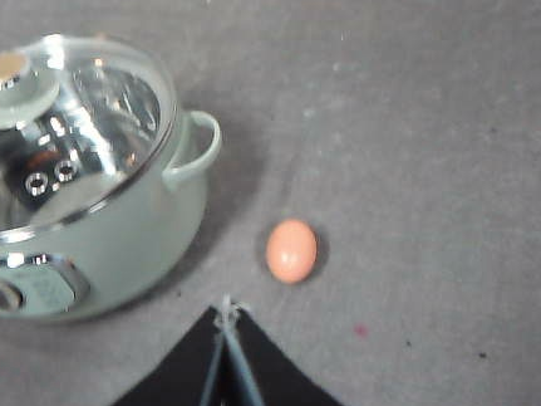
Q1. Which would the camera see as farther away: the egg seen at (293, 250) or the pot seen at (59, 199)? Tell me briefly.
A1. the pot

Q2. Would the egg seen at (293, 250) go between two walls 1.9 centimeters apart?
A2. no

